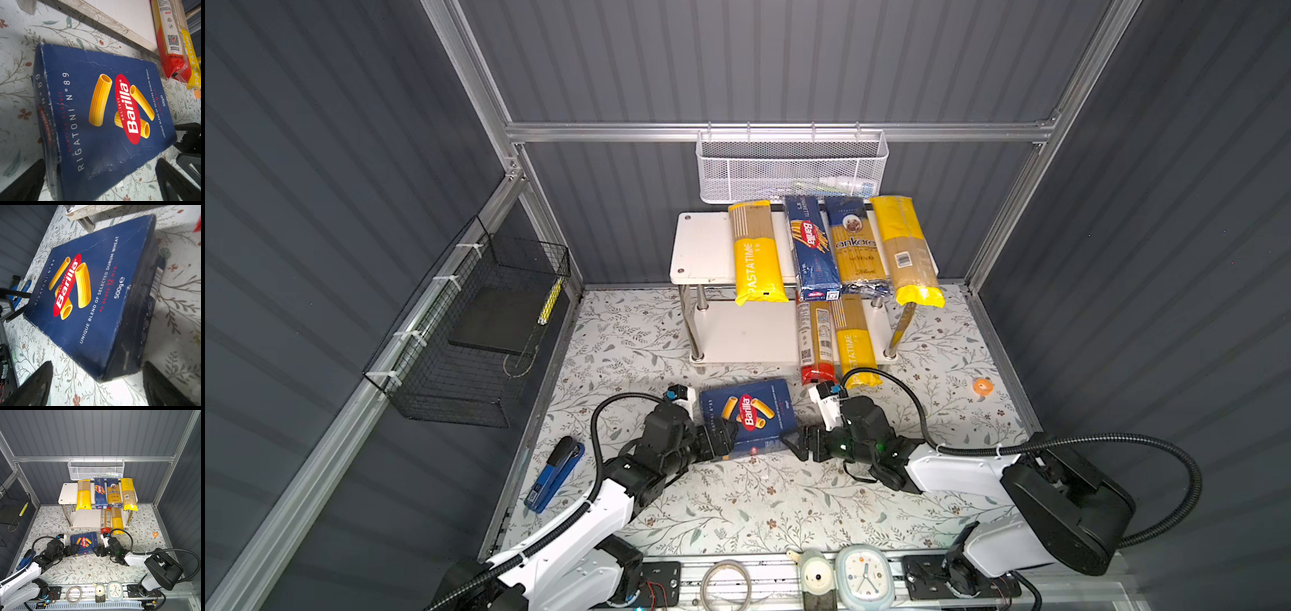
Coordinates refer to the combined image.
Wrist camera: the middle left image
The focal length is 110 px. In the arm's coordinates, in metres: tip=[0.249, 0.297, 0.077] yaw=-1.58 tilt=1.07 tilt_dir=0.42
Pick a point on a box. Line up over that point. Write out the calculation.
Box: pixel (90, 292)
Going straight down, the gripper lands at: (96, 367)
Error right in the image ≈ -0.003 m
Error up in the image ≈ 0.066 m
Image right, in the arm's axes = (cos(yaw), sin(yaw)) = (cos(-1.58), sin(-1.58)) = (-0.009, -1.000)
Image up, in the arm's axes = (-sin(yaw), cos(yaw)) = (1.000, -0.009)
Move = error right × image right + error up × image up = -0.003 × (-0.009, -1.000) + 0.066 × (1.000, -0.009) = (0.066, 0.002) m
Target = tip + move = (0.249, 0.297) + (0.066, 0.002) = (0.315, 0.299) m
Distance to move = √(0.066² + 0.002²) = 0.066 m
Lined up before the move (within 0.02 m)? 0.066 ≥ 0.02, so no
